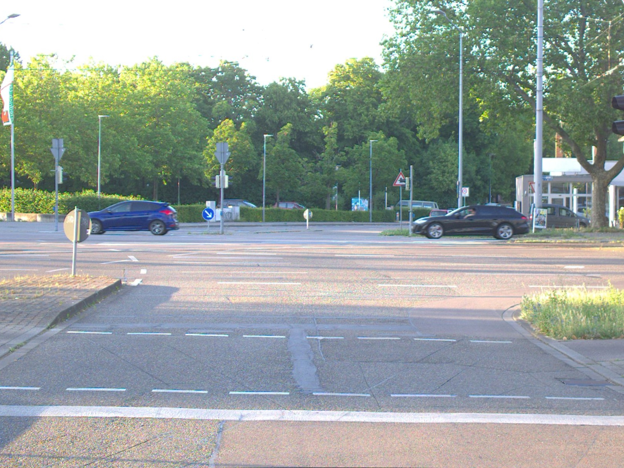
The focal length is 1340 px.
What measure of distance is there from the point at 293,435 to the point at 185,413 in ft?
3.87

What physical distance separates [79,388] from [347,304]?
972 cm

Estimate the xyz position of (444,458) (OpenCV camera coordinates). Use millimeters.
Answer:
(849, 1432, 8591)

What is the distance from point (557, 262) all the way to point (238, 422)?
2350 cm

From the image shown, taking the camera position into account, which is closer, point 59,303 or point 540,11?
point 59,303

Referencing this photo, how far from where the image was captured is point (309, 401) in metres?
11.1

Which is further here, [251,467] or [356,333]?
[356,333]

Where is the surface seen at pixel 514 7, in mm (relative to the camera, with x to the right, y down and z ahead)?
(9677, -10776, 63916)

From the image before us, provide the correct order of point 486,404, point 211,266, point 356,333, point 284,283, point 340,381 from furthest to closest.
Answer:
1. point 211,266
2. point 284,283
3. point 356,333
4. point 340,381
5. point 486,404

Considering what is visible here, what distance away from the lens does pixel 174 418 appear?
9.96m

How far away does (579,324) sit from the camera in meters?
17.0

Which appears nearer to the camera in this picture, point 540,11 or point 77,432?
point 77,432

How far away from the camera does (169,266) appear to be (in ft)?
96.9

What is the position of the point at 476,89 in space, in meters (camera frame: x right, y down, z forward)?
(9.05, -7.91, 73.32)

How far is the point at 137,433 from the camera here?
9.30 metres

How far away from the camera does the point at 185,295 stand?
22.3 meters

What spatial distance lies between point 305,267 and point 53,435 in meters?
20.6

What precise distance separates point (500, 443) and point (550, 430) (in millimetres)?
667

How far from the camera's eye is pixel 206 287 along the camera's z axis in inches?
952

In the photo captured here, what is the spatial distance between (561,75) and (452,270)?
1873 inches

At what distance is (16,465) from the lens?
808cm

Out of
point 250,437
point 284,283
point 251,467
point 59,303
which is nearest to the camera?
point 251,467

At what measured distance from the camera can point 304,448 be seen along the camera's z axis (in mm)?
8845
